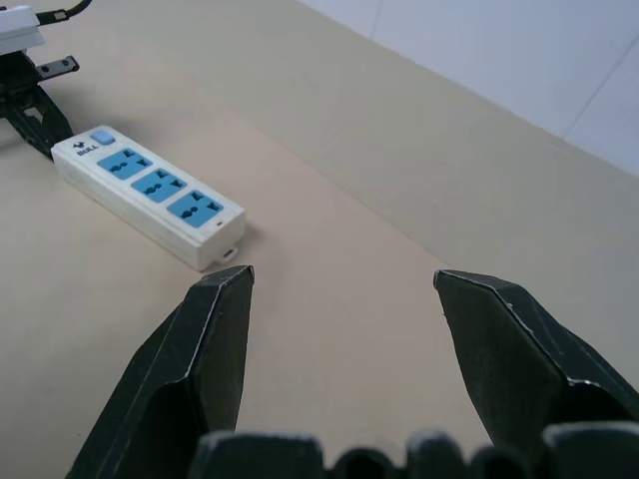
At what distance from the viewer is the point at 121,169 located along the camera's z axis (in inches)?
13.22

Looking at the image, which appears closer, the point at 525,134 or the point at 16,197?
the point at 16,197

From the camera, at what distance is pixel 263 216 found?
37.8 centimetres

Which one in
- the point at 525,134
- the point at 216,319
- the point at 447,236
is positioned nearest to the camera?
the point at 216,319

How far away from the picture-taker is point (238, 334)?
85 mm

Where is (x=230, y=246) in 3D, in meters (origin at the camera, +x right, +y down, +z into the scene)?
(-0.072, 0.007, 0.335)

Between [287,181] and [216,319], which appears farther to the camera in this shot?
[287,181]

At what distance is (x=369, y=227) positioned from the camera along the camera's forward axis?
396 mm

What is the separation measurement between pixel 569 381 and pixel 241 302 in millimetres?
63

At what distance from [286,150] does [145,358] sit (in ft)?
1.359

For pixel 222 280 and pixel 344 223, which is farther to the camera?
pixel 344 223

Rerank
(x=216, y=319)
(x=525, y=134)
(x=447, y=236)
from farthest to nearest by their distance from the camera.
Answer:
(x=525, y=134)
(x=447, y=236)
(x=216, y=319)

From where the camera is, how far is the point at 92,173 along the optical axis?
32.9 centimetres

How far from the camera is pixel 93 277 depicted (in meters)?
0.299

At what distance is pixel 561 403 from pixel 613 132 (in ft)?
2.242

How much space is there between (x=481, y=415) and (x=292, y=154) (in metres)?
0.402

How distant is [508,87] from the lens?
63.6cm

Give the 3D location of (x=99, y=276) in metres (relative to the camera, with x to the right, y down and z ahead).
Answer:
(-0.166, 0.029, 0.301)

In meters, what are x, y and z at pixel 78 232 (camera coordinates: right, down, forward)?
(-0.198, -0.006, 0.325)

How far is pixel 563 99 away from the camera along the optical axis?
596 mm

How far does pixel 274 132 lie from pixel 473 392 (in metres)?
0.435

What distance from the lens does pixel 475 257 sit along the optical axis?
0.390 meters

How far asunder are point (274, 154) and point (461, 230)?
0.222 meters
